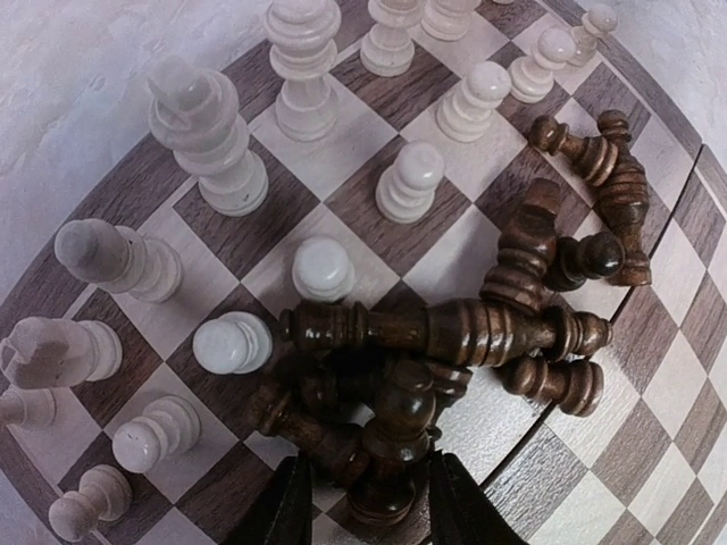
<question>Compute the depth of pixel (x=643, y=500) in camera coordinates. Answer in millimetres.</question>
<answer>106 mm</answer>
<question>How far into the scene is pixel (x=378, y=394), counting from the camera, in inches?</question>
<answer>3.0 in</answer>
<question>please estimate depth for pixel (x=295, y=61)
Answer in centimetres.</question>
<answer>7.5 cm</answer>
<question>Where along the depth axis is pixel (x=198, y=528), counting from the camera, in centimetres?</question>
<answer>9.2 cm</answer>
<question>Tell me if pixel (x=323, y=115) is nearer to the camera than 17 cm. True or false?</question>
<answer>true</answer>
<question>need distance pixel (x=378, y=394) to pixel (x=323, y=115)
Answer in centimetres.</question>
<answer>7.1 cm</answer>
